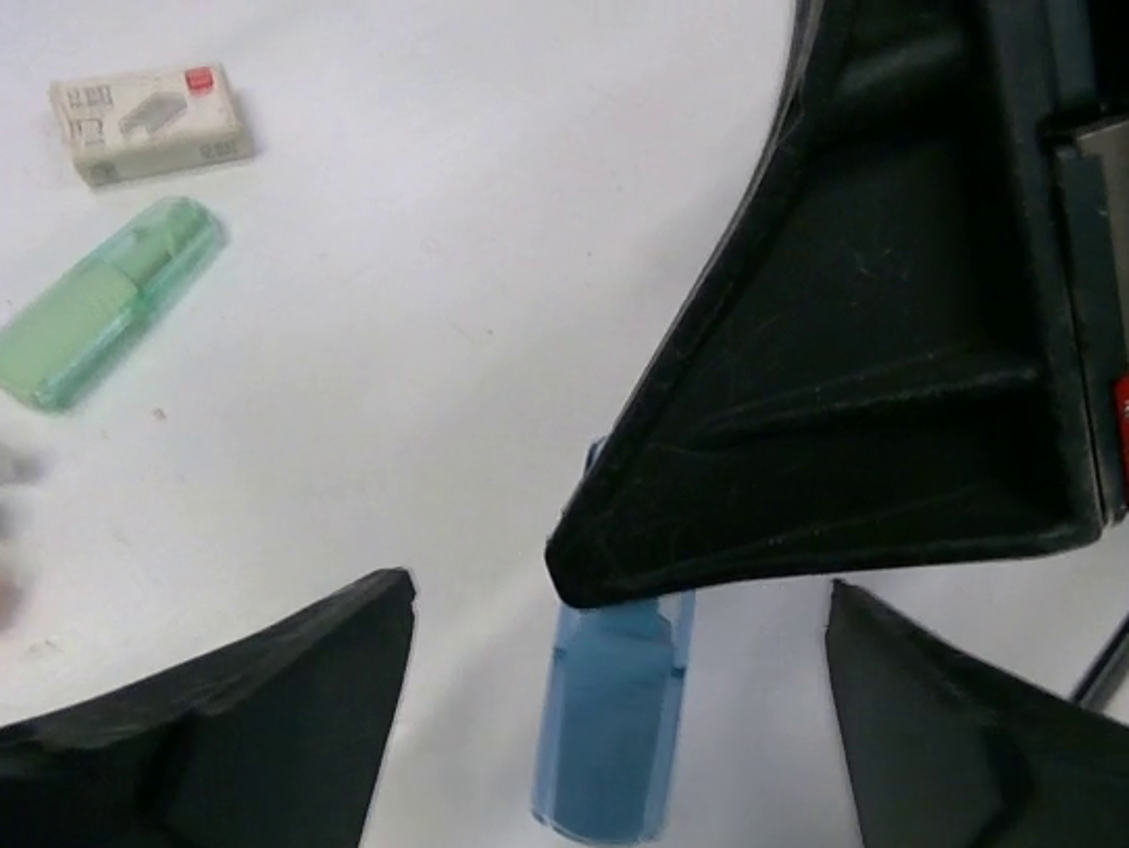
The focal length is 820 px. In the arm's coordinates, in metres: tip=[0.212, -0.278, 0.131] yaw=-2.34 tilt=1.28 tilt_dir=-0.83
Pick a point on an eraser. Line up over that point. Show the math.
Eraser: pixel (151, 121)
Spot straight below the gripper: (612, 599)
Error right in the image ≈ -0.148 m
Error up in the image ≈ 0.180 m
Image right, in the arm's axes = (cos(yaw), sin(yaw)) = (cos(-2.34), sin(-2.34)) = (-0.696, -0.718)
Image up, in the arm's axes = (-sin(yaw), cos(yaw)) = (0.718, -0.696)
Move = error right × image right + error up × image up = -0.148 × (-0.696, -0.718) + 0.180 × (0.718, -0.696) = (0.232, -0.019) m
Goal = tip + move = (0.212, -0.278) + (0.232, -0.019) = (0.444, -0.297) m
Length of the move = √(0.232² + (-0.019)²) = 0.233 m
Lined up before moving (within 0.02 m)? 0.233 ≥ 0.02, so no
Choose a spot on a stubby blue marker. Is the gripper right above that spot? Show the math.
Stubby blue marker: pixel (611, 730)
Spot straight below the gripper: (612, 599)
Error right in the image ≈ 0.001 m
Error up in the image ≈ -0.023 m
Image right, in the arm's axes = (cos(yaw), sin(yaw)) = (cos(-2.34), sin(-2.34)) = (-0.696, -0.718)
Image up, in the arm's axes = (-sin(yaw), cos(yaw)) = (0.718, -0.696)
Move = error right × image right + error up × image up = 0.001 × (-0.696, -0.718) + (-0.023) × (0.718, -0.696) = (-0.017, 0.015) m
Goal = tip + move = (0.212, -0.278) + (-0.017, 0.015) = (0.195, -0.263) m
Length of the move = √((-0.017)² + 0.015²) = 0.023 m
Lined up (within 0.02 m)? 0.023 ≥ 0.02, so no
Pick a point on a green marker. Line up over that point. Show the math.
Green marker: pixel (101, 305)
Spot straight below the gripper: (612, 599)
Error right in the image ≈ -0.148 m
Error up in the image ≈ 0.111 m
Image right, in the arm's axes = (cos(yaw), sin(yaw)) = (cos(-2.34), sin(-2.34)) = (-0.696, -0.718)
Image up, in the arm's axes = (-sin(yaw), cos(yaw)) = (0.718, -0.696)
Move = error right × image right + error up × image up = -0.148 × (-0.696, -0.718) + 0.111 × (0.718, -0.696) = (0.183, 0.029) m
Goal = tip + move = (0.212, -0.278) + (0.183, 0.029) = (0.395, -0.249) m
Length of the move = √(0.183² + 0.029²) = 0.185 m
Lined up before moving (within 0.02 m)? 0.185 ≥ 0.02, so no
